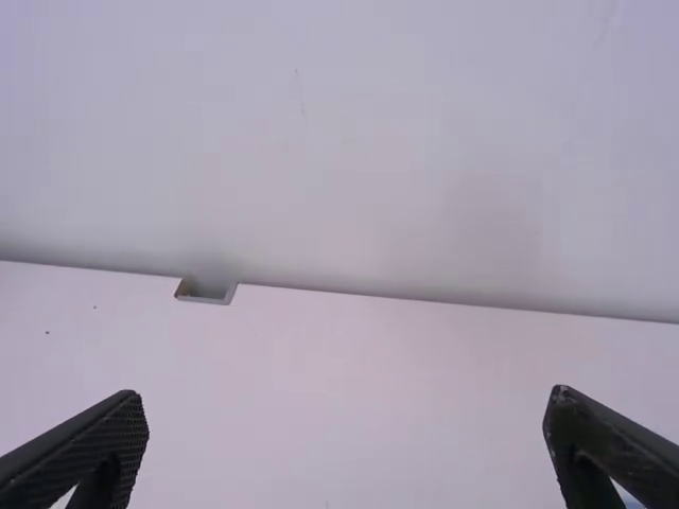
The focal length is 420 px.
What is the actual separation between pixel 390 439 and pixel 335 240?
7.77 inches

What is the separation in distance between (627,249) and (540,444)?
0.20m

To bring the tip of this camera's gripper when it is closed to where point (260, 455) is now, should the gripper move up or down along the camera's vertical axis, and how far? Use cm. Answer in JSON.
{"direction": "down", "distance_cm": 12.6}

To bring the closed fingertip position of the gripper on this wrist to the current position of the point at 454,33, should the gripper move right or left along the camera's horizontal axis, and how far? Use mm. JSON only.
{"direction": "right", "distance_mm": 77}

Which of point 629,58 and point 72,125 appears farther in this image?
point 72,125

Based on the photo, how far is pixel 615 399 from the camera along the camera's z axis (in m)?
0.37

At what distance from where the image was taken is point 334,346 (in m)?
0.41

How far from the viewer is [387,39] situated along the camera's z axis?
0.958 ft

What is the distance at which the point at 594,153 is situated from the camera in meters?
0.33

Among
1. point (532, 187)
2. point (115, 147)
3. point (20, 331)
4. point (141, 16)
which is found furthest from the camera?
point (20, 331)

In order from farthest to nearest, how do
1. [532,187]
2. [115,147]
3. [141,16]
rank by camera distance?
[115,147] → [532,187] → [141,16]

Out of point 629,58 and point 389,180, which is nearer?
point 629,58

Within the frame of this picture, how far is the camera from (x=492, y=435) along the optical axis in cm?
35.1

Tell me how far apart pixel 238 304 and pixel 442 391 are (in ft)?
0.75

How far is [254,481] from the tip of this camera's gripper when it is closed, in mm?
278

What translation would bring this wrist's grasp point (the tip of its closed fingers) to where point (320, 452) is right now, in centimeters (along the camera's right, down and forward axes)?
(-1.7, 12.4, 24.7)

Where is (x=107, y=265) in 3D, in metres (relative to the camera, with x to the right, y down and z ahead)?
(-0.288, 0.008, 0.511)

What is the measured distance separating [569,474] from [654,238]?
38.9cm

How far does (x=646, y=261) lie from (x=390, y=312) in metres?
0.25

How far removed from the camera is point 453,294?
1.531 ft

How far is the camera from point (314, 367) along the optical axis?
1.307 feet

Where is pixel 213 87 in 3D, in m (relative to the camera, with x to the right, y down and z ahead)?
(-0.103, -0.139, 0.334)

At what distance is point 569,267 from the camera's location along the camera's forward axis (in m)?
0.42

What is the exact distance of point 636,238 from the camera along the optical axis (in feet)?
1.26

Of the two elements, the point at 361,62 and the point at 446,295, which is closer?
the point at 361,62

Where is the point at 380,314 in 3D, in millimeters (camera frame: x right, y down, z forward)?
(42, 59, 445)

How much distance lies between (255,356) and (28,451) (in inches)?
13.69
